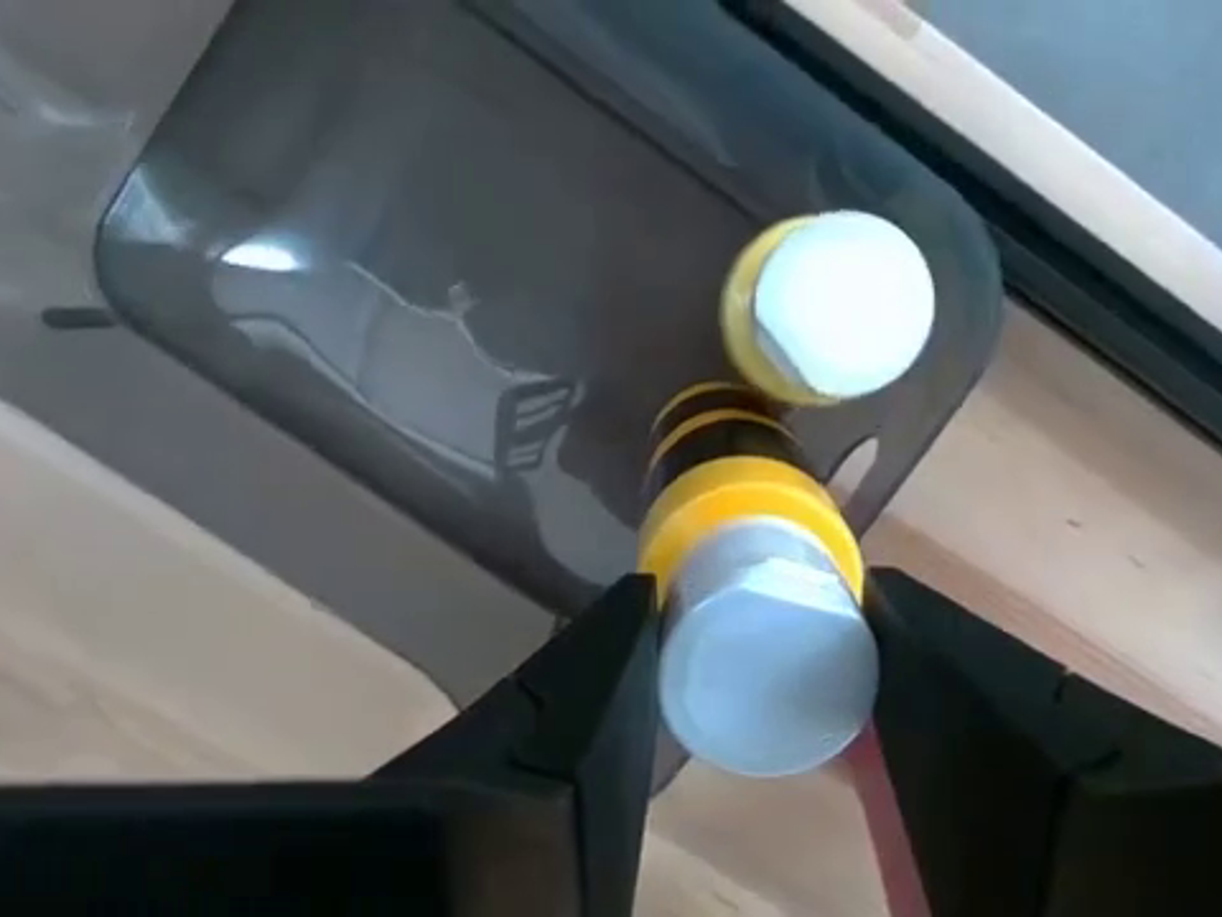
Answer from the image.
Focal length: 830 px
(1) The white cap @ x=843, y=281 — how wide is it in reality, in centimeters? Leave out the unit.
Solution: 3
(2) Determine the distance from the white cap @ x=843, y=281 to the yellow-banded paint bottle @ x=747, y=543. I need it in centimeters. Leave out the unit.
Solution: 4
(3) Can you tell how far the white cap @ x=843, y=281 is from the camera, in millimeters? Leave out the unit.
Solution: 123
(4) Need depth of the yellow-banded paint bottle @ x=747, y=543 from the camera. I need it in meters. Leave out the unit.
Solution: 0.11
